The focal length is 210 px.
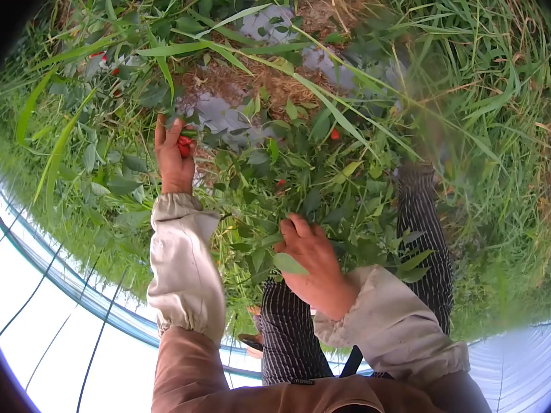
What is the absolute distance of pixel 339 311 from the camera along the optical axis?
0.791 feet

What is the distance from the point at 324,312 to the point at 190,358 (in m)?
0.182

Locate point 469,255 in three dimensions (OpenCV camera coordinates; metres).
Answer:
(0.748, 0.194, 0.542)

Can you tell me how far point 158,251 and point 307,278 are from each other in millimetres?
245

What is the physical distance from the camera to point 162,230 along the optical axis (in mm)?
302

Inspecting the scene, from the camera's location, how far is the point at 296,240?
30.5 cm

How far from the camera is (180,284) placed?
0.294 m

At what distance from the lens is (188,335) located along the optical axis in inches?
8.70

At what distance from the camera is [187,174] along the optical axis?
371 millimetres

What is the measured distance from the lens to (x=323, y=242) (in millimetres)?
298

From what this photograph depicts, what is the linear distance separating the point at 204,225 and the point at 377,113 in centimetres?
44.0

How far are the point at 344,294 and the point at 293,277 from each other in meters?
0.072

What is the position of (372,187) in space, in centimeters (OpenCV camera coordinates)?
(15.6, -3.2, 31.6)

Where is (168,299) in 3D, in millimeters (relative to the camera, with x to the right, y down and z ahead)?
(-162, 137, 264)

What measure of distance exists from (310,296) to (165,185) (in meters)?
0.306

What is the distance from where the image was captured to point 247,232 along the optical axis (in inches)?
15.90

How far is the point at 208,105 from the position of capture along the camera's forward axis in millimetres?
554
